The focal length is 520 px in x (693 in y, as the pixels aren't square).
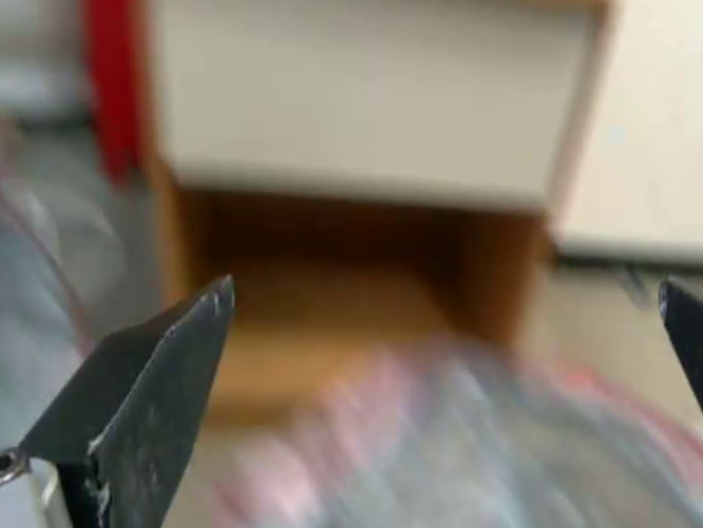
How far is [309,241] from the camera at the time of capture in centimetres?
80.0

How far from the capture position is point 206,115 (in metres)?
0.44

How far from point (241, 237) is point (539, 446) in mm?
597

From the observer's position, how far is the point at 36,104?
1046 mm

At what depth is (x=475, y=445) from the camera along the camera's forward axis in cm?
24.5

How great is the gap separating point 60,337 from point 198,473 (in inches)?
7.67

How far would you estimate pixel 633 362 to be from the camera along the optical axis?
836 mm

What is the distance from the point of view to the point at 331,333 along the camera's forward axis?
67.2 cm

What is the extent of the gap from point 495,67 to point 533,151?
0.08m

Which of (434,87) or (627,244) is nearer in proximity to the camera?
(434,87)

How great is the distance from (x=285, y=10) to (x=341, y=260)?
1.299 feet

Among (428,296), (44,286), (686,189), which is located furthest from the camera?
(686,189)

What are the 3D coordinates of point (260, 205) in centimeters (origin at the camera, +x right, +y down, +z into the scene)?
(-14.1, -6.9, 83.8)

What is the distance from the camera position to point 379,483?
224 mm

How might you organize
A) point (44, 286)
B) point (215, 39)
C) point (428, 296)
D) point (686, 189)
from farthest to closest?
point (686, 189) → point (428, 296) → point (44, 286) → point (215, 39)

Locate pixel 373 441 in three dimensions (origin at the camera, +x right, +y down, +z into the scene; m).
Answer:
(0.010, 0.060, 0.234)

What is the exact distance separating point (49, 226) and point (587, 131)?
0.88m

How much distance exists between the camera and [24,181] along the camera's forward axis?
36.79 inches

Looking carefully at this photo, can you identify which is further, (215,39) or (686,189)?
(686,189)

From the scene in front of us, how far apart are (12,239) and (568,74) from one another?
0.65 meters

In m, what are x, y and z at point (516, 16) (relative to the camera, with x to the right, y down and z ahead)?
(0.135, -0.152, 0.418)

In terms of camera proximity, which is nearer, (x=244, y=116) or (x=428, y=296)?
(x=244, y=116)

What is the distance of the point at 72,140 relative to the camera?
3.390 ft
